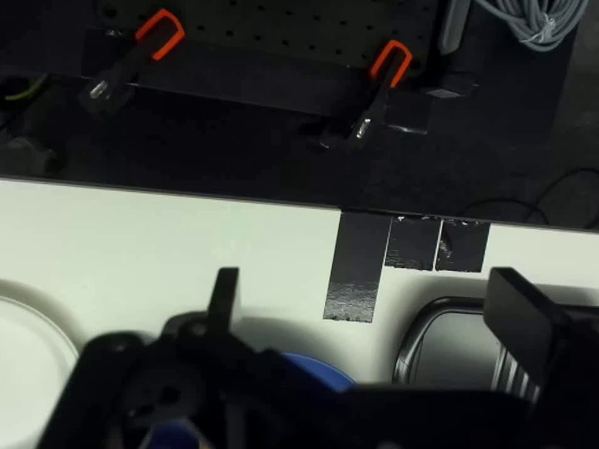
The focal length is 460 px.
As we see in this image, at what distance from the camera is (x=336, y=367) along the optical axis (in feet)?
1.511

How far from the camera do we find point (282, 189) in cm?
112.1

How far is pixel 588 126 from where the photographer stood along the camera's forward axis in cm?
124.9

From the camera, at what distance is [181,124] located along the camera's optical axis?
3.421 feet

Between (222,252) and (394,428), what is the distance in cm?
34.9

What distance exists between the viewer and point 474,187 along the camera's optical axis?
1223 millimetres

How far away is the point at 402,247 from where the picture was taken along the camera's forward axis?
1.481 feet

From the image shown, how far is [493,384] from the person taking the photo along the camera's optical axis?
0.489 meters

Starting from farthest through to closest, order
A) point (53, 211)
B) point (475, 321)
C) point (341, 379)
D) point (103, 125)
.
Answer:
1. point (103, 125)
2. point (475, 321)
3. point (341, 379)
4. point (53, 211)

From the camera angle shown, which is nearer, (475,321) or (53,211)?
(53,211)

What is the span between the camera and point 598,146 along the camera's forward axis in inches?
49.87

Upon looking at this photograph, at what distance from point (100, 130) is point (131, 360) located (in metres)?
1.031

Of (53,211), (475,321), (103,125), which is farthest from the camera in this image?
(103,125)

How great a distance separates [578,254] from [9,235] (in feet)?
1.788

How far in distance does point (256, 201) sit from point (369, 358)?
19.7 centimetres

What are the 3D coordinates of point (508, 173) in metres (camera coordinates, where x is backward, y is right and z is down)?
(-1.233, 0.544, -0.135)

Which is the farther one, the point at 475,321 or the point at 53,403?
the point at 475,321

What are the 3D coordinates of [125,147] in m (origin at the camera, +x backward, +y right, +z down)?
(-1.031, -0.399, -0.177)

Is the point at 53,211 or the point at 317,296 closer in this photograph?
the point at 53,211

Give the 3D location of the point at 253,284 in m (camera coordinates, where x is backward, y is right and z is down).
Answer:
(-0.427, -0.043, 0.056)

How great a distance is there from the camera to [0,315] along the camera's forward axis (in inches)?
14.95

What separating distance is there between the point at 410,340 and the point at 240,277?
0.176m

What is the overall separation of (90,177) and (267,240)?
76.9 cm
